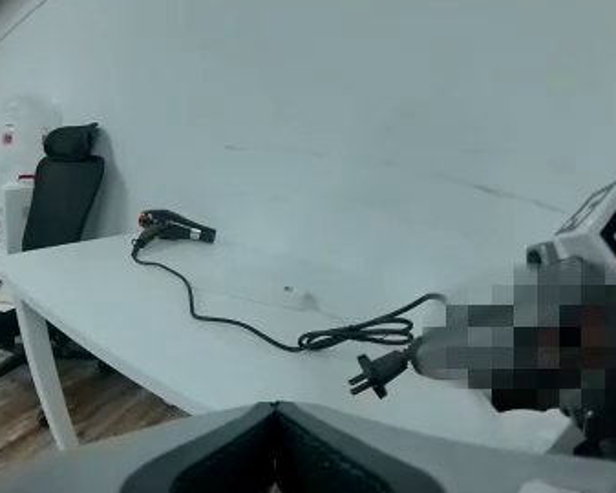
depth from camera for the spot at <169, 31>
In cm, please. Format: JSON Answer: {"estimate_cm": 85.2}
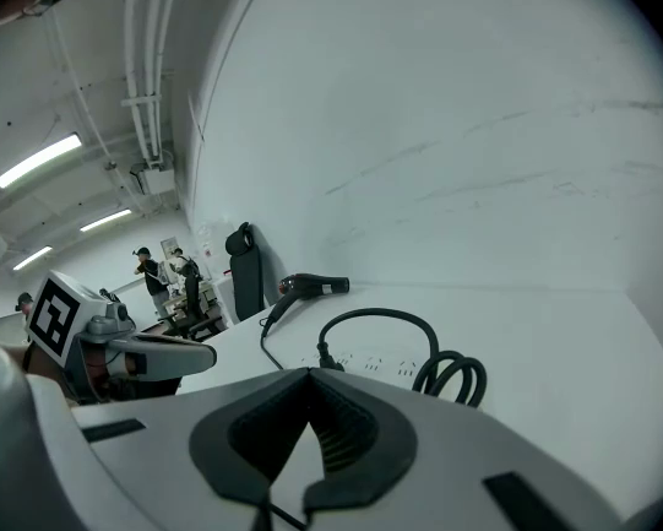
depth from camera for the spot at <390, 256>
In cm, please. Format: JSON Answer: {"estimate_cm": 50.0}
